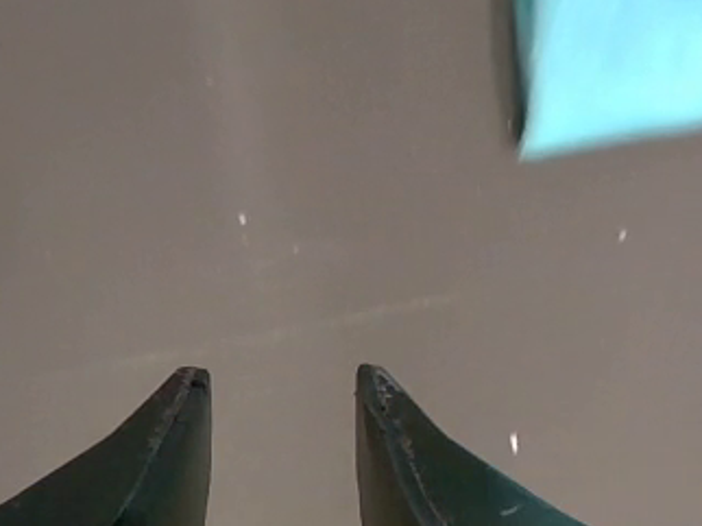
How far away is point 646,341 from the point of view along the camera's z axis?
34.9 centimetres

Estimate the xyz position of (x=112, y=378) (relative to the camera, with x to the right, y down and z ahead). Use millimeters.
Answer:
(-79, 38, 275)

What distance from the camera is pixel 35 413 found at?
0.269 m

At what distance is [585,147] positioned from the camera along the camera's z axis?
12.50 inches

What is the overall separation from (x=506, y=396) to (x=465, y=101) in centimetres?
11.3

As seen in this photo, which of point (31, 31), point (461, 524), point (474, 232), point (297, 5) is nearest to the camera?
point (461, 524)

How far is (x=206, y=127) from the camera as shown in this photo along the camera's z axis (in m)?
0.268

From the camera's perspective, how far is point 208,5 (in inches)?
10.20

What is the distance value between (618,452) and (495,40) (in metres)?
0.176

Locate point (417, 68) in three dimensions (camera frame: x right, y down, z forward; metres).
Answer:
(0.022, -0.065, 0.288)

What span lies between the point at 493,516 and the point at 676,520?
330 millimetres

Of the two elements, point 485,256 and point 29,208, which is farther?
point 485,256

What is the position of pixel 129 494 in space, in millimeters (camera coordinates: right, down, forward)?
(-23, 24, 87)

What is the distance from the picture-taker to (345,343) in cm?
30.2

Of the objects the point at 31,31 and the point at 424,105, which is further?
the point at 424,105

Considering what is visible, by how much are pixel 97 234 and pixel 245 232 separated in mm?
48

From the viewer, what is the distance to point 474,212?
1.010 feet

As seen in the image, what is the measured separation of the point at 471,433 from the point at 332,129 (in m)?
0.130

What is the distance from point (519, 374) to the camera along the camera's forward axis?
0.331m

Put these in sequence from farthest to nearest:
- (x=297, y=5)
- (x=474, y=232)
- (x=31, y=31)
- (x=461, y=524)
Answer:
1. (x=474, y=232)
2. (x=297, y=5)
3. (x=31, y=31)
4. (x=461, y=524)

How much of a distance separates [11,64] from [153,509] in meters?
0.196

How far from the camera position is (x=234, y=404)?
293 millimetres
